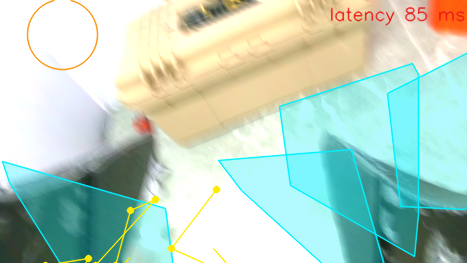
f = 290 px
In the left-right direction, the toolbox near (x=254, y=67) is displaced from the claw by 1.2cm to the right.
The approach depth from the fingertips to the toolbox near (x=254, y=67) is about 27.5cm.
